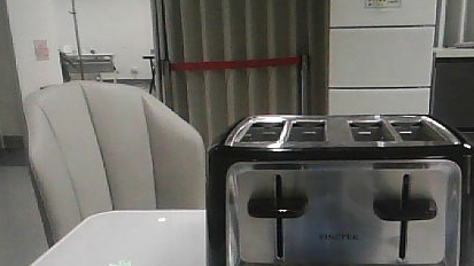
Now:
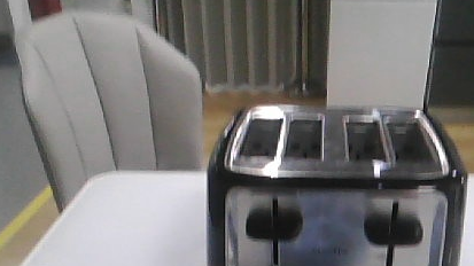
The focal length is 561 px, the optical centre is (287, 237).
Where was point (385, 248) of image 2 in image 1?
[397, 230]
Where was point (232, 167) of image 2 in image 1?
[233, 145]
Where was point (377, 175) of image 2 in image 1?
[383, 146]
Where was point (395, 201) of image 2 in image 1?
[405, 173]
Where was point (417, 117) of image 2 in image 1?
[421, 120]
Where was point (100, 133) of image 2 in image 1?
[103, 197]
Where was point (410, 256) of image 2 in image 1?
[424, 241]
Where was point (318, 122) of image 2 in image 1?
[321, 124]
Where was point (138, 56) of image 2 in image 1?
[143, 124]
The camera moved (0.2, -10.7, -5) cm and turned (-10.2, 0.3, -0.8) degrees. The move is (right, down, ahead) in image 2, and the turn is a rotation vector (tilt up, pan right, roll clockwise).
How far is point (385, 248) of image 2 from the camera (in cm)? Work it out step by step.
Same point in image 1: (397, 230)
Lens distortion: small
With the camera's turn undone = (397, 230) rotated by (10.2, -0.3, 0.8) degrees = (397, 130)
Disparity in y = 130 - 248 = -118 px
Pixels from centre = 130 - 237 = -107 px
Depth = (focal length × move down - pixels from centre × move ahead) / disparity = (561 × (-10.7) - (-107) × (-5)) / (-118) = (-6002.7 - 535) / (-118) = -6537.7 / (-118) = 55.4 cm
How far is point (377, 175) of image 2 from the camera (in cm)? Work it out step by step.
Same point in image 1: (383, 146)
Lens distortion: small
With the camera's turn undone = (383, 146) rotated by (10.2, -0.3, 0.8) degrees = (386, 41)
Disparity in y = 41 - 175 = -134 px
Pixels from centre = 41 - 237 = -196 px
Depth = (focal length × move down - pixels from centre × move ahead) / disparity = (561 × (-10.7) - (-196) × (-5)) / (-134) = (-6002.7 - 980) / (-134) = -6982.7 / (-134) = 52.1 cm
